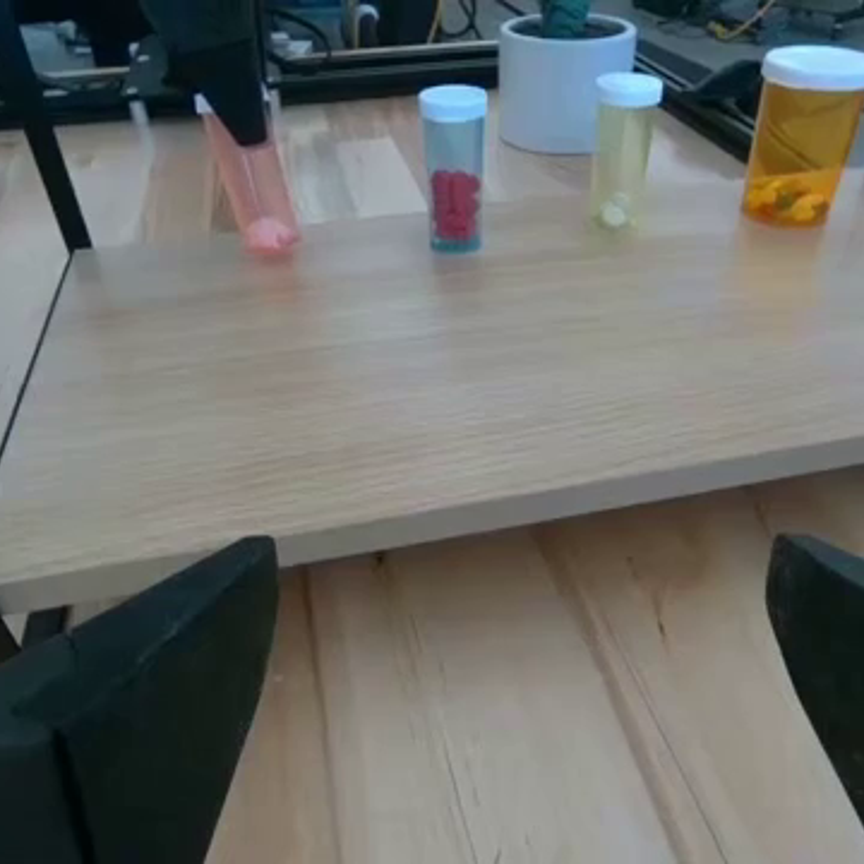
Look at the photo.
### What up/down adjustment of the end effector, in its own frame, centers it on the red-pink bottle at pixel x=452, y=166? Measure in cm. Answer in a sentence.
The up/down move of the end effector in its own frame that lines it up with the red-pink bottle at pixel x=452, y=166 is 4.7 cm up.

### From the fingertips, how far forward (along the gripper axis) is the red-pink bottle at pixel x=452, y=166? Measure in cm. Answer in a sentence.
The along-axis distance from the fingertips to the red-pink bottle at pixel x=452, y=166 works out to 25.1 cm.

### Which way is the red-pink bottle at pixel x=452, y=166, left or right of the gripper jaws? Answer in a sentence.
Relative to the end effector, the red-pink bottle at pixel x=452, y=166 falls on the left.

